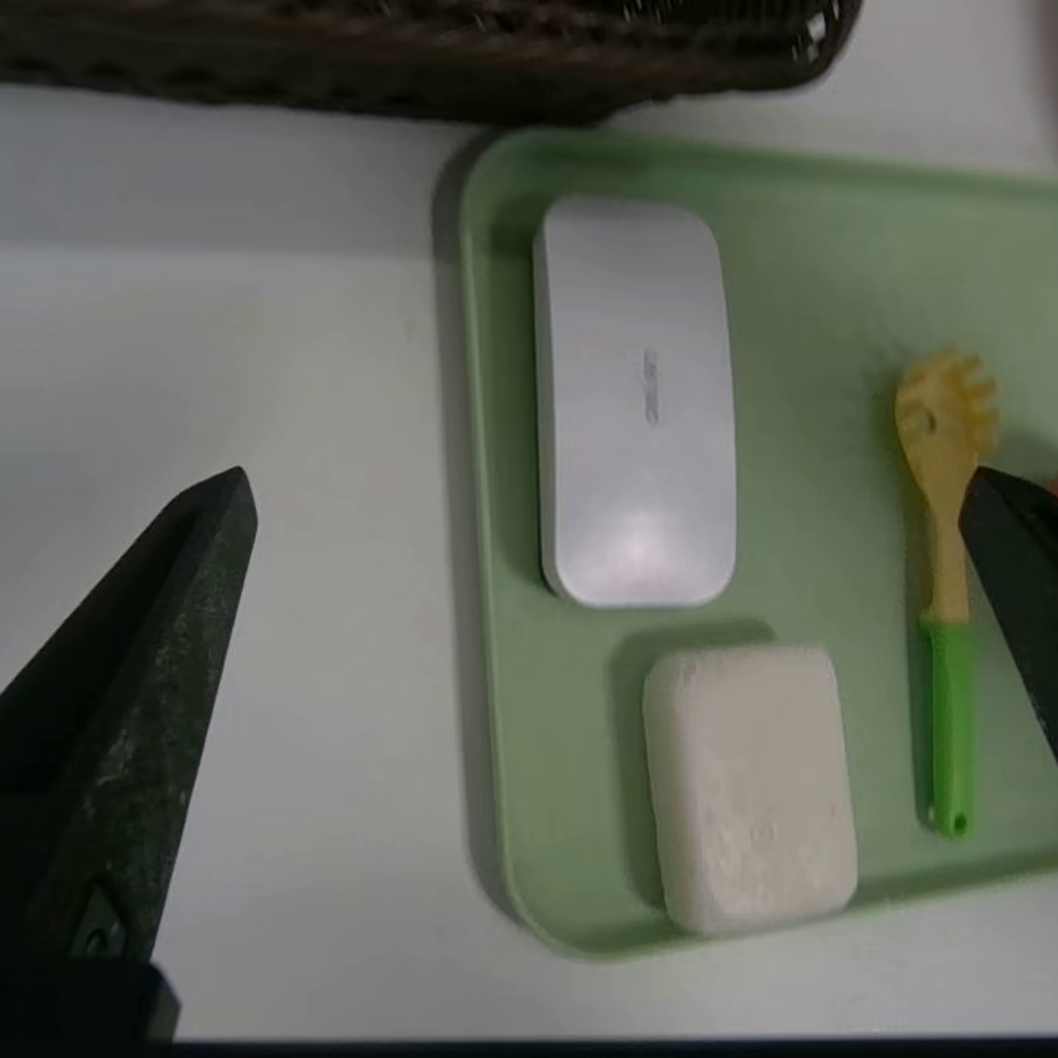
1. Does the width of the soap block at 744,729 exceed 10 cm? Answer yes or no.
no
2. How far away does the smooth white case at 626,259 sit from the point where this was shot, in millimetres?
It's roughly 295 mm from the lens.
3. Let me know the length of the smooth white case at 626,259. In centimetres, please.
My estimate is 12.8 cm.
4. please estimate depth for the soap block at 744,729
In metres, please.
Roughly 0.290 m from the viewpoint.
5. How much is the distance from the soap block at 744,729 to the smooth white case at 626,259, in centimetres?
Just about 15.0 cm.
